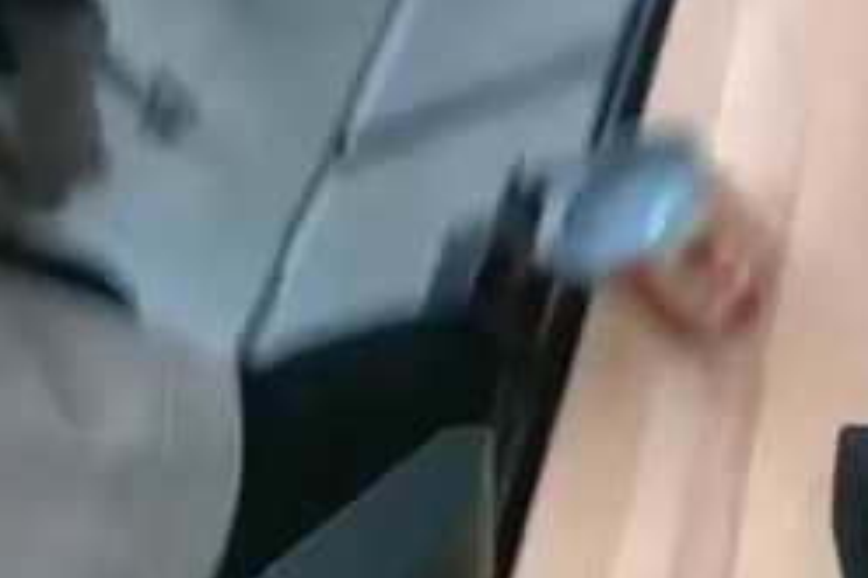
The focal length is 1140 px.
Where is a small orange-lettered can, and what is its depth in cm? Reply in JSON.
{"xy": [656, 236], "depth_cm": 38.9}
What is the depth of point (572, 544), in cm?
40.9
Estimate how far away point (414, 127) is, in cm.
257.9
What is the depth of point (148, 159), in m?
3.252
